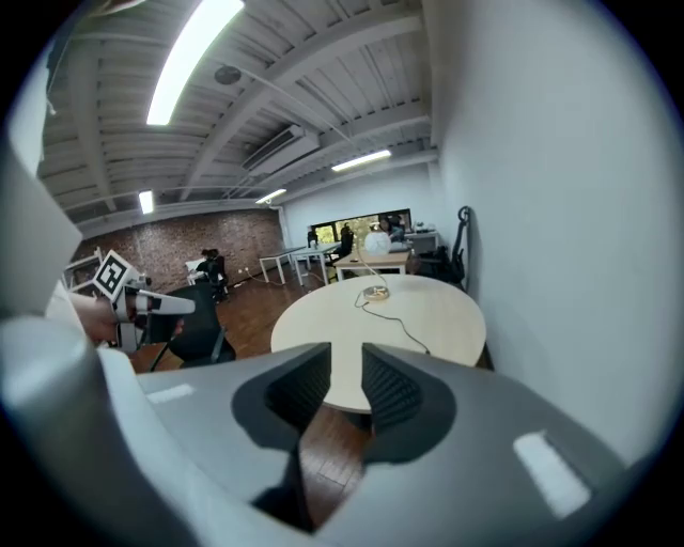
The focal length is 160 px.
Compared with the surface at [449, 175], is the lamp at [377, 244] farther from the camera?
no
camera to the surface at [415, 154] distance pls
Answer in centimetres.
I'd say 280.3 centimetres.
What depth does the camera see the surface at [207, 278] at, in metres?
It's about 3.327 metres away.
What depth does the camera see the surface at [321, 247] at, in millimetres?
About 3575 millimetres from the camera.
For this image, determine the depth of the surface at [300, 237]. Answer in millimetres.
It's 5827 millimetres away.
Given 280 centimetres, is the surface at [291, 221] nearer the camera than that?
no
